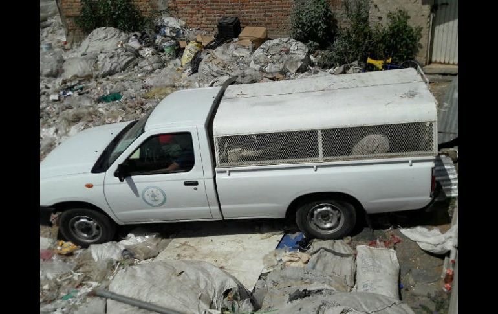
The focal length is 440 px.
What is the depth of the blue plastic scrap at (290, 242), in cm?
597.3
